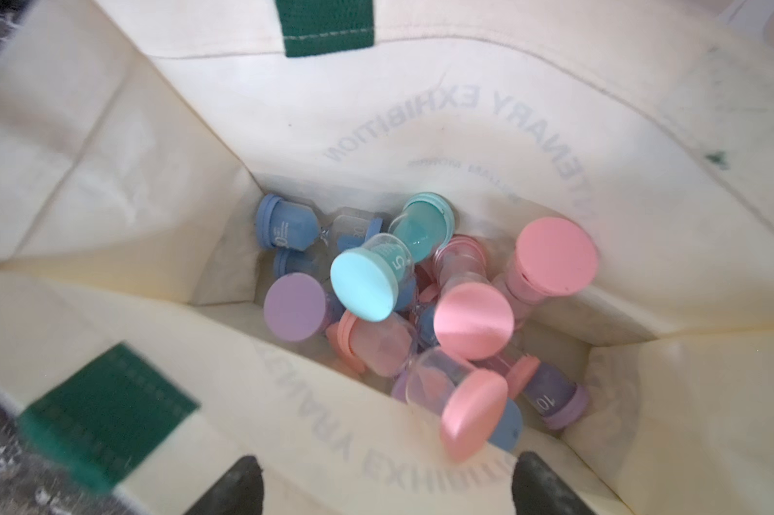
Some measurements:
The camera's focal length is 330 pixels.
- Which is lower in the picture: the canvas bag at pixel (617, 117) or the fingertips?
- the fingertips
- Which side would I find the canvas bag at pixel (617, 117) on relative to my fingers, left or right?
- right
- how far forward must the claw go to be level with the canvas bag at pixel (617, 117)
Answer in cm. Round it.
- 8 centimeters
